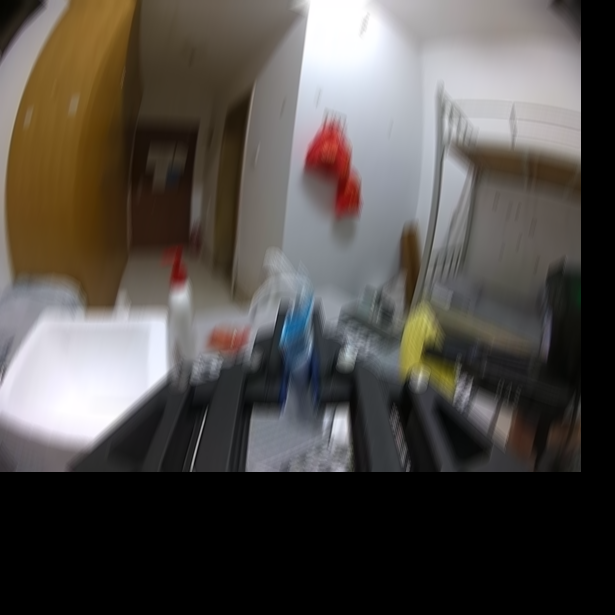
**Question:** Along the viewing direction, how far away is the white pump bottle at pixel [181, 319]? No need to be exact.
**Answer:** 0.3 m

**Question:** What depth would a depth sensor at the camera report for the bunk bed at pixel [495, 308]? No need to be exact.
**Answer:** 1.1 m

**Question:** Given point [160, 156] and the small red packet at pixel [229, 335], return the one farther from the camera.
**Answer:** point [160, 156]

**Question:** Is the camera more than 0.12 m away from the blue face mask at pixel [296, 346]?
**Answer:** no

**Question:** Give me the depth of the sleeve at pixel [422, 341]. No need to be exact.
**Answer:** 0.2 m

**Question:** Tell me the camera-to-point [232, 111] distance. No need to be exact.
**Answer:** 2.4 m

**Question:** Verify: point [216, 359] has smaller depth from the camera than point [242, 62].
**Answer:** yes

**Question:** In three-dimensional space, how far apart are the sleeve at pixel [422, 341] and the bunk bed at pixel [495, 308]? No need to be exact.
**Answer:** 1.7 m

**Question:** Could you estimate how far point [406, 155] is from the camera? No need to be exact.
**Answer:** 2.0 m

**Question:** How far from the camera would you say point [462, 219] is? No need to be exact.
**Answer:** 1.8 m

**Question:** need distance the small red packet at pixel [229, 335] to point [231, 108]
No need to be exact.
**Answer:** 2.7 m

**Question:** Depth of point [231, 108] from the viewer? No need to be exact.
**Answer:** 2.4 m

